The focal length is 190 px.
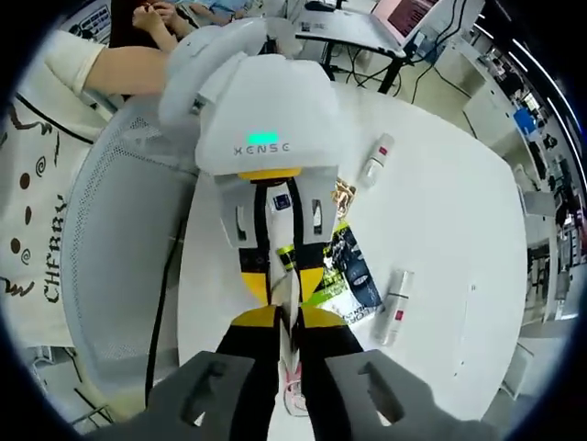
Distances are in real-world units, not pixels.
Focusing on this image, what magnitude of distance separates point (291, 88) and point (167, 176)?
1.169 ft

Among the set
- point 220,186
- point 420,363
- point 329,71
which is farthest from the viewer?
point 329,71

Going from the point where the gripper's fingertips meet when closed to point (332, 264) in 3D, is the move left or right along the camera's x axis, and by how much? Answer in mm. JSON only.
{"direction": "right", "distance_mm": 50}

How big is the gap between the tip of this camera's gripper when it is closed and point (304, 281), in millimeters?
34

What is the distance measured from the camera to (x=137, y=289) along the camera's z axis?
8.76 inches

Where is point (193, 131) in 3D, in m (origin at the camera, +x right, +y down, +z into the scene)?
(-0.178, -0.164, 0.300)

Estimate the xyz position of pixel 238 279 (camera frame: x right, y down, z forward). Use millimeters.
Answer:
(-74, 85, 264)

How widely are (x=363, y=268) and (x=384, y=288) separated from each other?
0.053 metres

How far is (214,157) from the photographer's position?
5.9 centimetres

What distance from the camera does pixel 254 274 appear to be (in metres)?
0.155

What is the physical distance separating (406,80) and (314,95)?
2.537 meters

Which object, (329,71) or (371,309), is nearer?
(371,309)

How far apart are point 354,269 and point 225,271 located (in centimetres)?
19.1

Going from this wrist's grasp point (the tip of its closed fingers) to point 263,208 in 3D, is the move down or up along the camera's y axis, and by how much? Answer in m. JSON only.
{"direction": "up", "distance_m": 0.065}

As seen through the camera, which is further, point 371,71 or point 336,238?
point 371,71

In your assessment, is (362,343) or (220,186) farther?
(362,343)

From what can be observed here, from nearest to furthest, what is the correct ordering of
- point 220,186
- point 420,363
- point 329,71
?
point 220,186, point 420,363, point 329,71

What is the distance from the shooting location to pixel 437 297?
0.268 meters

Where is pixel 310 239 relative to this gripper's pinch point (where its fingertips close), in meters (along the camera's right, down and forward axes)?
(0.004, -0.041, 0.021)

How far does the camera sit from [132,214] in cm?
23.9

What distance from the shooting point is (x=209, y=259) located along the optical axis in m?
0.268

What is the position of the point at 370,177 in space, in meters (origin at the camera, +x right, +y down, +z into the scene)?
(0.131, -0.071, 0.296)

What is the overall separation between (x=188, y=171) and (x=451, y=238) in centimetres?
56.9

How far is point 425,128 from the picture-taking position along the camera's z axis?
1.215ft

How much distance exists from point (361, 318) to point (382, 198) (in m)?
0.201

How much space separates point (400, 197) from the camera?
312 millimetres

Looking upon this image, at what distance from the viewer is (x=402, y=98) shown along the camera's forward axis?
1.390 meters
